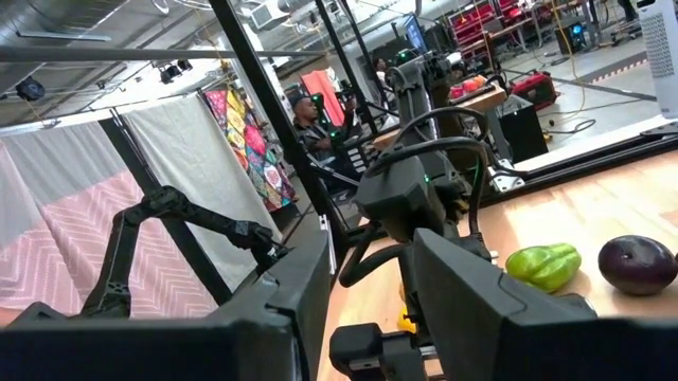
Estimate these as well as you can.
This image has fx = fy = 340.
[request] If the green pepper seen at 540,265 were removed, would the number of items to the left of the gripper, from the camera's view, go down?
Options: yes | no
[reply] no
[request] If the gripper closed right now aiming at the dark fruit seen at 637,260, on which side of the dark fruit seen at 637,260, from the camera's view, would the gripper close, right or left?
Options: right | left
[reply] left
